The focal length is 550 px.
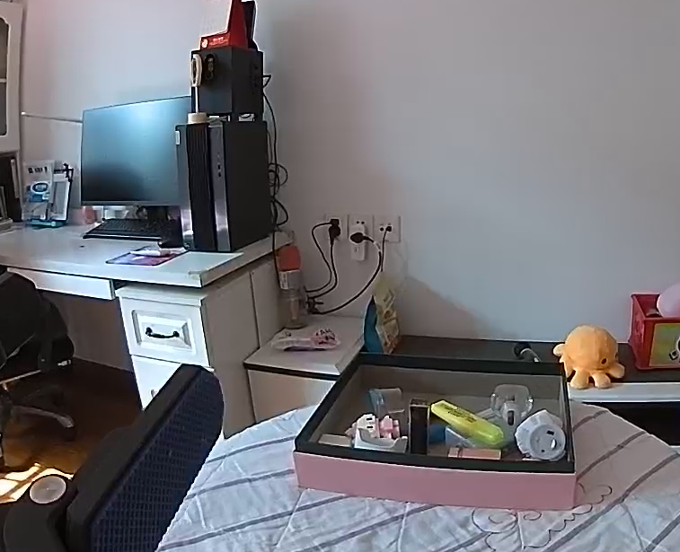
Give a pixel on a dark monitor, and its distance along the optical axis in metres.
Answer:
[133, 153], 1.843 metres

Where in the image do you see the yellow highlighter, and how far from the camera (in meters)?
[467, 423], 0.577 meters

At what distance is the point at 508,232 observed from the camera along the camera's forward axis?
5.307 feet

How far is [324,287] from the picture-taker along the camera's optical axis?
1852 mm

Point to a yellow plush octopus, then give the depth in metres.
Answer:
(591, 357), 1.334 metres

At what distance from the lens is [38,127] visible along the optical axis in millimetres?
2243

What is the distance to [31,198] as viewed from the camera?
2250mm

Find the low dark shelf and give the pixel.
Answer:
(461,348)

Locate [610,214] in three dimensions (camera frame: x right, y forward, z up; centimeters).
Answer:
(79.8, 150.0, 17.6)

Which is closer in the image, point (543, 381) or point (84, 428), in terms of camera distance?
point (543, 381)

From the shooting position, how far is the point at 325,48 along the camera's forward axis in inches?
65.92

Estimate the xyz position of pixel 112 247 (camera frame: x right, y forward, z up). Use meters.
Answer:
(-0.763, 1.741, 0.078)

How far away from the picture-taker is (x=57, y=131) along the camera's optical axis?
7.201 ft

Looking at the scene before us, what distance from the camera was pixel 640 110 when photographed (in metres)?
1.395

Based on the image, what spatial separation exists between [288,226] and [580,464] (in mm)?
1435

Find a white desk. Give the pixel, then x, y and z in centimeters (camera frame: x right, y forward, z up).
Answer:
(101, 261), at (-72.0, 155.9, 2.7)

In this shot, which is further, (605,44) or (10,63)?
(10,63)

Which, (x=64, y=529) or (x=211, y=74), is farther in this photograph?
(x=211, y=74)

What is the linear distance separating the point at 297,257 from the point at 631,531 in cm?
143.3

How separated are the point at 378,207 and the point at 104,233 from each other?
1018mm

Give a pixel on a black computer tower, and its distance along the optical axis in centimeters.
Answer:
(223, 185), 153.2 centimeters

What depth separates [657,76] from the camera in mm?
1352

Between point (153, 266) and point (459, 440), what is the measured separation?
1.125 meters
